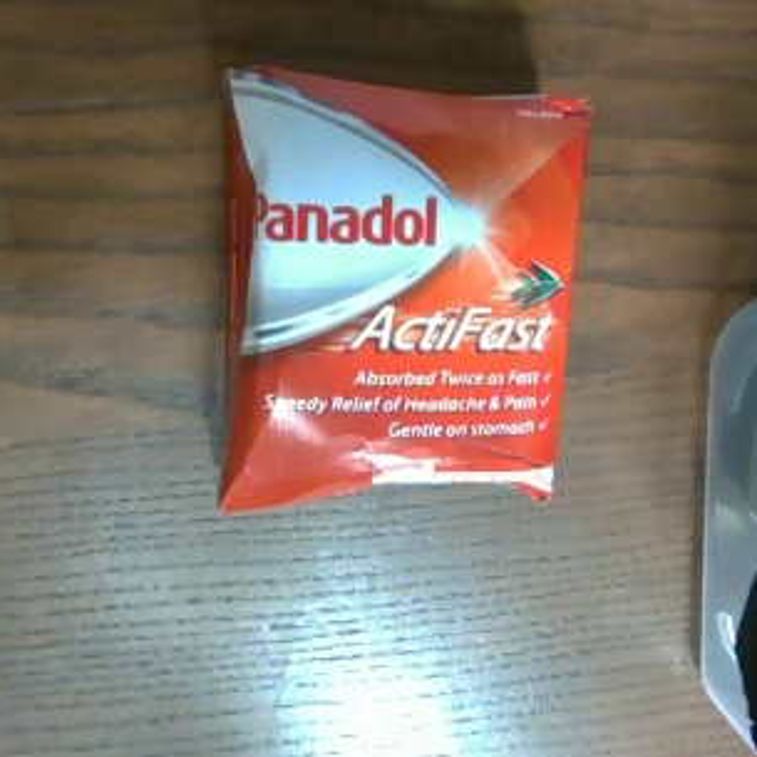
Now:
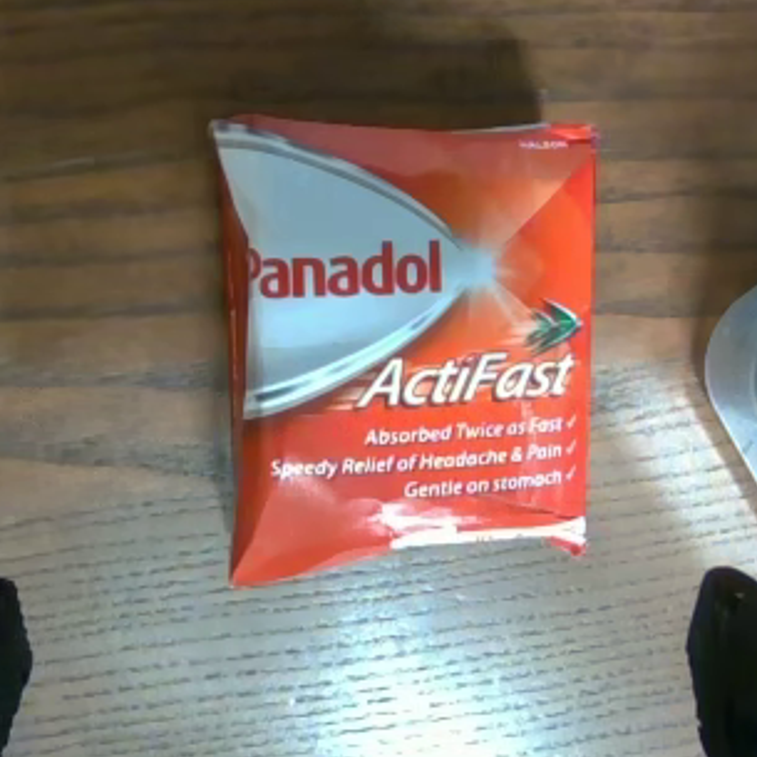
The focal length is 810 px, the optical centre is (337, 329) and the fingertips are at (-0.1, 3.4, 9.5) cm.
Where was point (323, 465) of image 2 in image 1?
[314, 401]
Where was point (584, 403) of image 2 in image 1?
[560, 360]
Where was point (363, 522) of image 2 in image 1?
[348, 457]
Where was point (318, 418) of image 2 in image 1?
[312, 356]
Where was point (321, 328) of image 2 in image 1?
[320, 272]
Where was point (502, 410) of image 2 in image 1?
[484, 361]
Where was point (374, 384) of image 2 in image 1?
[366, 328]
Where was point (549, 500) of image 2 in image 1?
[522, 447]
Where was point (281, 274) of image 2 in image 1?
[286, 218]
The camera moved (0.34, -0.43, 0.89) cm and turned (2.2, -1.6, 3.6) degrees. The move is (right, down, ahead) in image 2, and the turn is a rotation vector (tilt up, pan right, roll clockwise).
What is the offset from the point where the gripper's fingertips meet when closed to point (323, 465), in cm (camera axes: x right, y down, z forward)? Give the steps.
Match in image 1: (314, 401)
Lens distortion: small
With the camera's turn undone = (314, 401) rotated by (-2.2, 1.6, -3.6) degrees = (342, 433)
Disparity in y = 433 − 465 = -32 px
Pixels from centre = 433 − 329 = 104 px
Depth = (focal length × move down − pixels from centre × move ahead) ÷ disparity = (810 × (-0.43) − 104 × 0.89) ÷ (-32) = (-348.3 − 92.56) ÷ (-32) = -440.86 ÷ (-32) = 13.8 cm
Right of the camera = (x − centre x) × depth ÷ focal length = (323 − 337) × 13.8 ÷ 810 = -0.2 cm
Down from the camera = (y − centre y) × depth ÷ focal length = (465 − 329) × 13.8 ÷ 810 = 2.3 cm
From the fingertips = (right, down, depth) − fingertips = (-0.2, 2.3, 13.8) − (-0.1, 3.4, 9.5) = (-0.1, -1.1, 4.3) cm
Between the fingers? no
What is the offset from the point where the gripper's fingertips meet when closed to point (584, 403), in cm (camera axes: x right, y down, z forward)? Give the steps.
Match in image 1: (560, 360)
Lens distortion: small
With the camera's turn undone = (560, 360) rotated by (-2.2, 1.6, -3.6) degrees = (587, 377)
Disparity in y = 377 − 403 = -26 px
Pixels from centre = 377 − 329 = 48 px
Depth = (focal length × move down − pixels from centre × move ahead) ÷ disparity = (810 × (-0.43) − 48 × 0.89) ÷ (-26) = (-348.3 − 42.72) ÷ (-26) = -391.02 ÷ (-26) = 15.0 cm
Right of the camera = (x − centre x) × depth ÷ focal length = (584 − 337) × 15.0 ÷ 810 = 4.6 cm
Down from the camera = (y − centre y) × depth ÷ focal length = (403 − 329) × 15.0 ÷ 810 = 1.4 cm
From the fingertips = (right, down, depth) − fingertips = (4.6, 1.4, 15.0) − (-0.1, 3.4, 9.5) = (4.7, -2.0, 5.5) cm
Between the fingers? no
